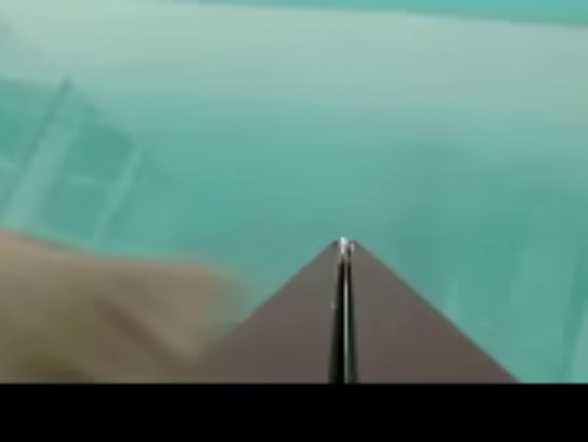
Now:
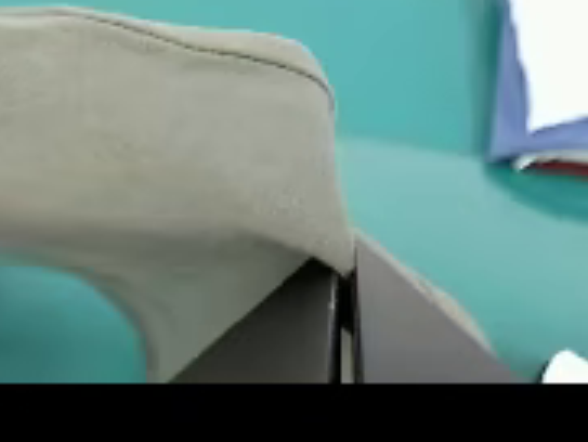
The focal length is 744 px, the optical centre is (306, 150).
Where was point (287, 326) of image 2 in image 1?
on the gripper
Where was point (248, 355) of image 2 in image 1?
on the gripper
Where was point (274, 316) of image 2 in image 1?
on the gripper
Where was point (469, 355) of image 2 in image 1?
on the gripper
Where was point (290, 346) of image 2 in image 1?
on the gripper
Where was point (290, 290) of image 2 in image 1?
on the gripper
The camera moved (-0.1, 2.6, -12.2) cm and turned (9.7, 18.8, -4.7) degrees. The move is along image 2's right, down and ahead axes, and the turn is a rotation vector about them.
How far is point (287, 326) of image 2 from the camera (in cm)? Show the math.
Same point in image 1: it moves with the camera, so can't triangulate
Depth by eye ~ 12.2 cm
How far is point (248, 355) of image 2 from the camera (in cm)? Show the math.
Same point in image 1: it moves with the camera, so can't triangulate
Depth by eye ~ 11.1 cm
